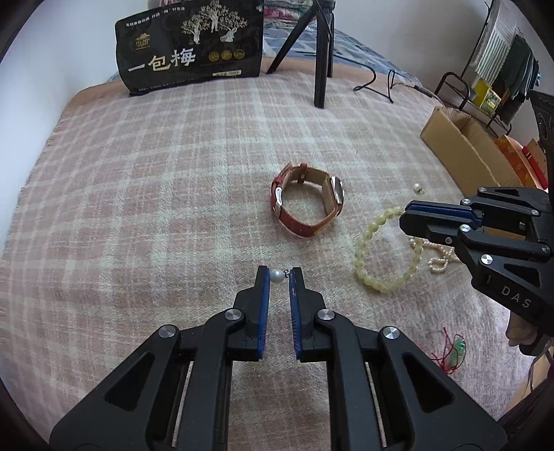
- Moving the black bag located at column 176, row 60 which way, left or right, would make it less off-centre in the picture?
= right
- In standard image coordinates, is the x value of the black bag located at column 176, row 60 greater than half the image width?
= no
